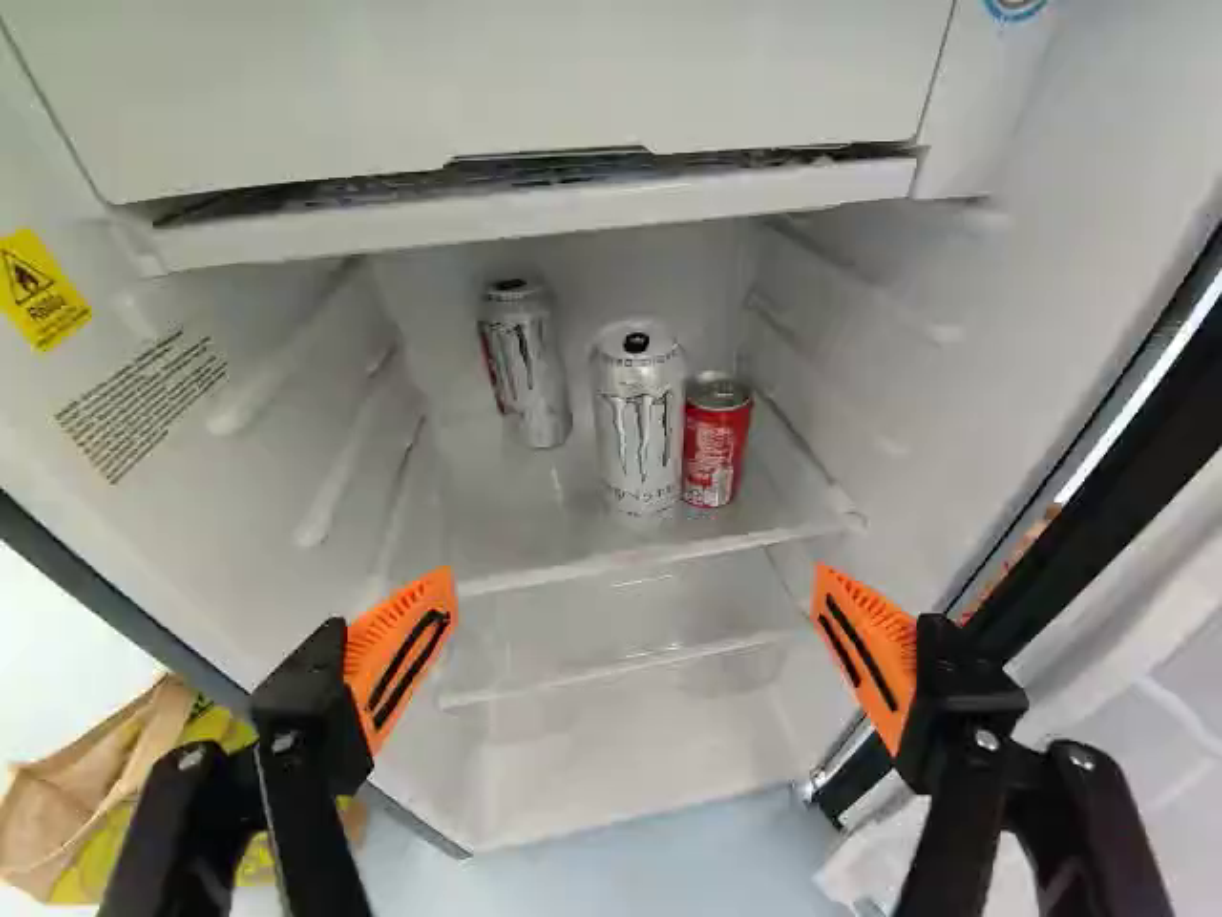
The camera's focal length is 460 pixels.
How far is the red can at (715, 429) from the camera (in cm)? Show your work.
Physical size ≈ 11.2 cm
Edge pixels: (706, 509), (723, 372)
Apparent size = √((723 - 706)² + (509 - 372)²) = 138 px
Depth = focal length × physical size / apparent size = 460 × 11.2 / 138 = 37.3 cm
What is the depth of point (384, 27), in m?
0.142
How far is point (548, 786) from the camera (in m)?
0.559
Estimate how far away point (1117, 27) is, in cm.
15.6
